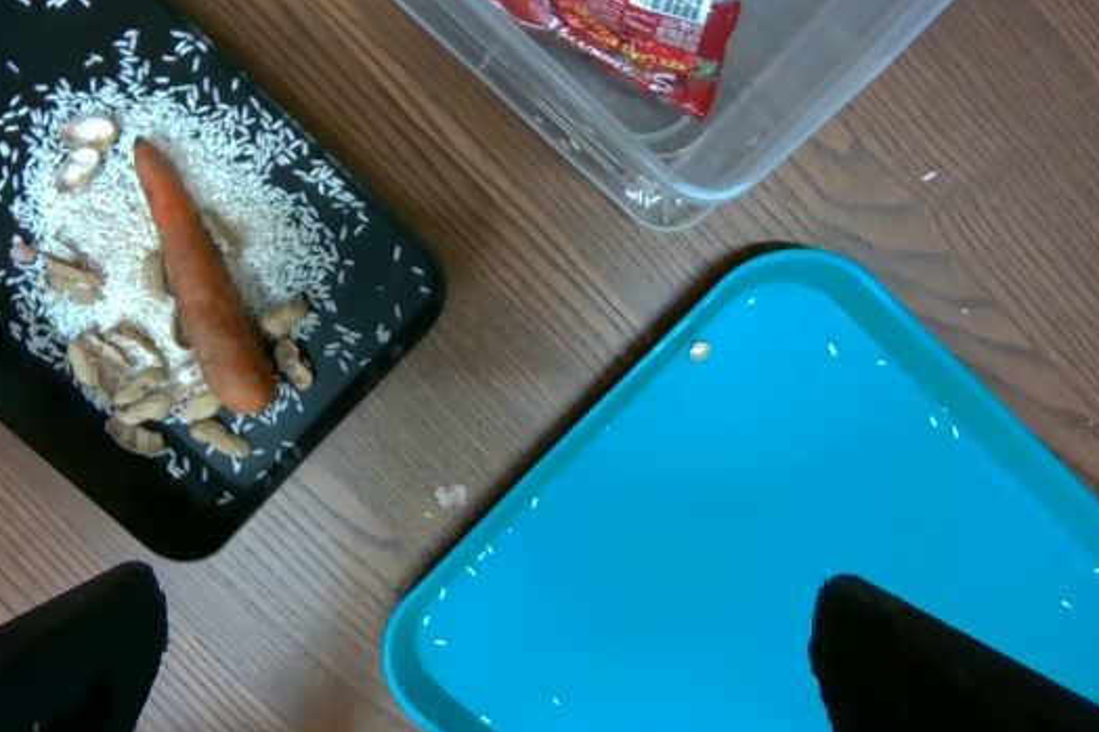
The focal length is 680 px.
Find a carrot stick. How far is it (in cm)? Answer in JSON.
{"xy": [225, 338], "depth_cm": 29.9}
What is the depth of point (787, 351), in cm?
31.4
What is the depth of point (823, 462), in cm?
32.3
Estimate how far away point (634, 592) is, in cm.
33.9
